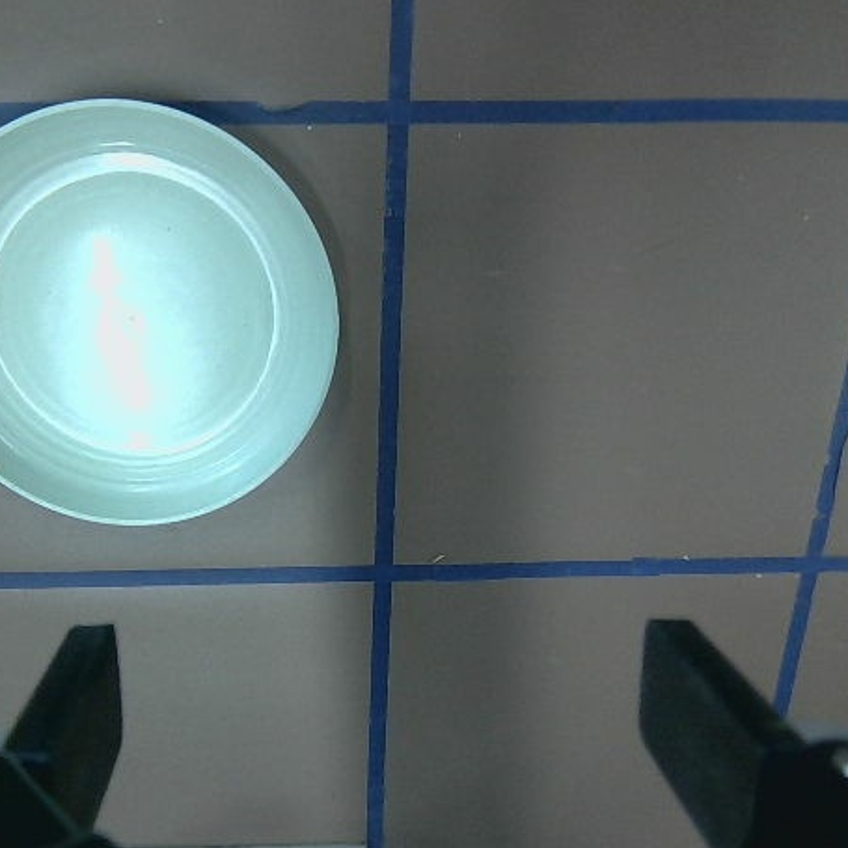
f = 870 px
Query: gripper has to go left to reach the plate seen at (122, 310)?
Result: yes
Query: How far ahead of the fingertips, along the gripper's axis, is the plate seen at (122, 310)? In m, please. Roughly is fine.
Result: The plate seen at (122, 310): 0.27 metres.
